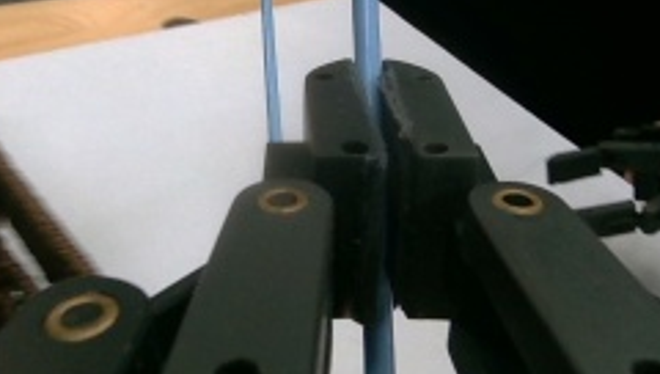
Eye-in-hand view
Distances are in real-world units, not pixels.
spatial distance point 287,4 to point 625,298 = 26.1 inches.
camera proximity point 287,4 vs point 53,59 = Point 53,59.
point 625,298 camera distance = 2.5 inches.
point 130,37 camera depth = 19.8 inches.
shallower of point 270,320 and point 141,166 = Point 270,320.
